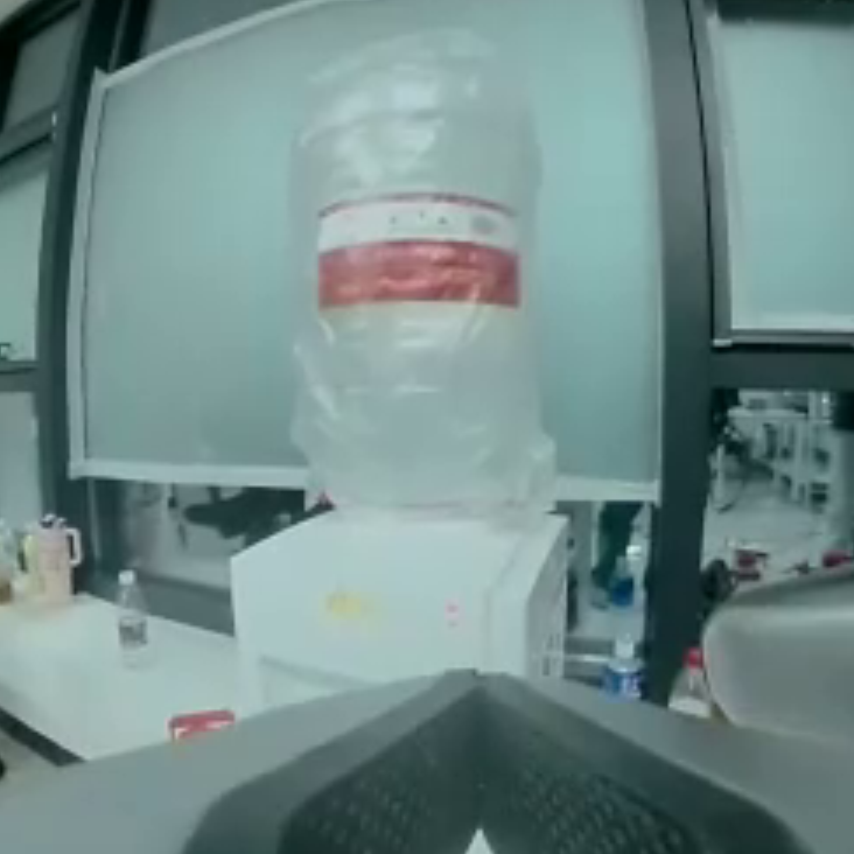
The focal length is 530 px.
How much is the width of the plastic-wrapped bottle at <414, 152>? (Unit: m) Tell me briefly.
Somewhere near 0.203m.

